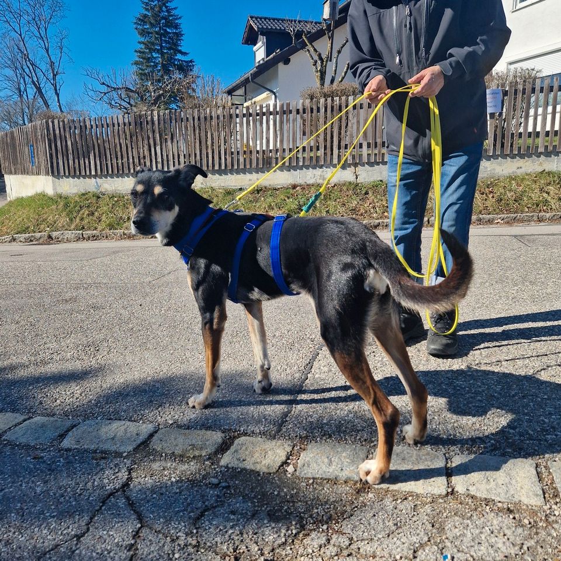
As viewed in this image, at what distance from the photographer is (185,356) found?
3.56 metres

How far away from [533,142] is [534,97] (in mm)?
1021

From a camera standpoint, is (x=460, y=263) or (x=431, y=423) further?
(x=431, y=423)

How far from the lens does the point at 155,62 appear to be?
135 feet

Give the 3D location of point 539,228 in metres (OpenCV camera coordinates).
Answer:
(4.47, -0.90, 7.82)

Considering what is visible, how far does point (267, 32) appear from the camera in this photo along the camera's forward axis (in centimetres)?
2858

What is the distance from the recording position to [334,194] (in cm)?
1016

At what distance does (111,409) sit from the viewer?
2.79m

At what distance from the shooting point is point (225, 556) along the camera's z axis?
1.65 m

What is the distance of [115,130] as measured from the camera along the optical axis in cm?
1216

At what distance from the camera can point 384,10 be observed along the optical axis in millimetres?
3145

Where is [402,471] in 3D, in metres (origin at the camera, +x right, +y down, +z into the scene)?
(0.55, 0.87, 2.07)

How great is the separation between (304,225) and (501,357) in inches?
70.2

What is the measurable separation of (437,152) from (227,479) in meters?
2.40

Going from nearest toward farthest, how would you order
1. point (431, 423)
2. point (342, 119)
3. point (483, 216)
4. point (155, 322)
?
point (431, 423) → point (155, 322) → point (483, 216) → point (342, 119)

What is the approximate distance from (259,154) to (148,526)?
1049 cm

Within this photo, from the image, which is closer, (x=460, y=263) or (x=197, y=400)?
(x=460, y=263)

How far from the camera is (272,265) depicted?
2.52m

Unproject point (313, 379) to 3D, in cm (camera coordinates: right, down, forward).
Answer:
(22, 67, 307)

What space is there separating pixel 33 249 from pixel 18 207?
4.57 m

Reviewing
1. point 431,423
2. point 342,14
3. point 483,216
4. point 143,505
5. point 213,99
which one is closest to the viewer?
point 143,505

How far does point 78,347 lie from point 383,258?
2851mm

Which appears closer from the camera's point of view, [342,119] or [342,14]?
[342,119]
